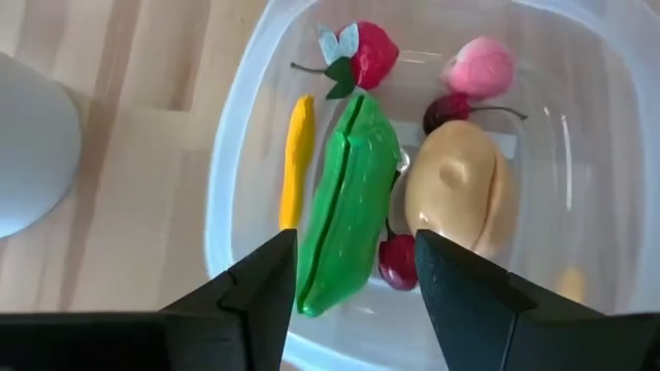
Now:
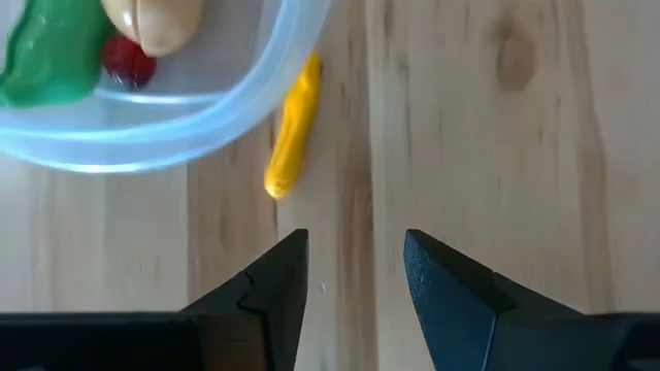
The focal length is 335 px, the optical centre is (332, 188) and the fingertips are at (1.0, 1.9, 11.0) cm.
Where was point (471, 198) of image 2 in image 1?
out of view
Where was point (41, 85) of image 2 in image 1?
[335, 286]
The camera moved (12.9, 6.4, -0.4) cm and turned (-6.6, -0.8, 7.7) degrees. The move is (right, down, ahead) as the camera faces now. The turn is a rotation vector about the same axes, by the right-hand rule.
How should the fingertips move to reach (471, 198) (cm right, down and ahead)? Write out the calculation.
Same point in image 1: out of view, so can't triangulate
Depth by eye ~ 15.0 cm
Right of the camera = (x - centre x) * depth / focal length = (471 - 332) * 15.0 / 335 = 6.2 cm
Down from the camera = (y - centre y) * depth / focal length = (198 - 188) * 15.0 / 335 = 0.4 cm
From the fingertips = (right, down, depth) - fingertips = (6.2, 0.4, 15.0) - (1.0, 1.9, 11.0) = (5.2, -1.5, 4.0) cm
Between the fingers? no
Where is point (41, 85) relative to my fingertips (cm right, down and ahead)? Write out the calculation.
Same point in image 1: (335, 286)
Lens distortion: small
Without the rotation = (335, 286) rotated by (6.6, 0.8, -7.7) degrees = (350, 244)
Shift in x = 350 - 41 = 309 px
Pixels from centre = 350 - 332 = 18 px
Depth = (focal length * move right - pixels from centre * move ahead) / shift = (335 * 12.9 - 18 * (-0.4)) / 309 = (4321.5 - (-7.2)) / 309 = 4328.7 / 309 = 14.0 cm
Right of the camera ~ -12.3 cm
Down from the camera ~ -4.4 cm
From the fingertips = (right, down, depth) - fingertips = (-12.3, -4.4, 14.0) - (1.0, 1.9, 11.0) = (-13.3, -6.3, 3.0) cm
Between the fingers? no
